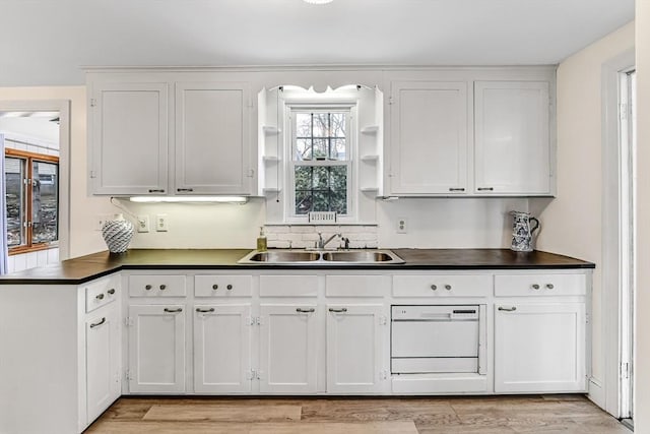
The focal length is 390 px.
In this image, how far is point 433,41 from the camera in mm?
2473

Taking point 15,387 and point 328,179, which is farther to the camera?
point 328,179

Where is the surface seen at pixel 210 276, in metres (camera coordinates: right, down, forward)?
(-0.72, 0.38, 2.49)

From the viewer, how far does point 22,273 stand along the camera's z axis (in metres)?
2.14

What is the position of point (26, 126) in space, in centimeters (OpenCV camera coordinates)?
(-373, -113, 492)

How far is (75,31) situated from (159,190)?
109 cm

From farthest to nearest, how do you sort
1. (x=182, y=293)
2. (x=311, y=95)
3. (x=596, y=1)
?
(x=311, y=95) > (x=182, y=293) > (x=596, y=1)

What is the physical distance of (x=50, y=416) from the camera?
2.04m

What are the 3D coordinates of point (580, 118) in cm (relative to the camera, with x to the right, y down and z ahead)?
(170, -65, 261)

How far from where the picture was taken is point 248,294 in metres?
2.48

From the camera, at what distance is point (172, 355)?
2.48m

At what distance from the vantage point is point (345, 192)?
3291mm

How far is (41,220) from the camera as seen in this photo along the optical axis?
17.9 ft

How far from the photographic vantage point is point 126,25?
7.43 feet

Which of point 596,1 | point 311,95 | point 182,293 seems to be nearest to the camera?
point 596,1

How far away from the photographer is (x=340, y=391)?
8.14 feet

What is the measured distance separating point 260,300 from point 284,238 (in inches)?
30.4

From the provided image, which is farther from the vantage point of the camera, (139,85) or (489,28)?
(139,85)

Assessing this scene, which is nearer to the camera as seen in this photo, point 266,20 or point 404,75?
point 266,20

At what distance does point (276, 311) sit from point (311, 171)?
1.29 meters

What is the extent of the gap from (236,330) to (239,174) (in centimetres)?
109

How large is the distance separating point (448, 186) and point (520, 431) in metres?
1.58

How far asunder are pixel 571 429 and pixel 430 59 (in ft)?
8.02
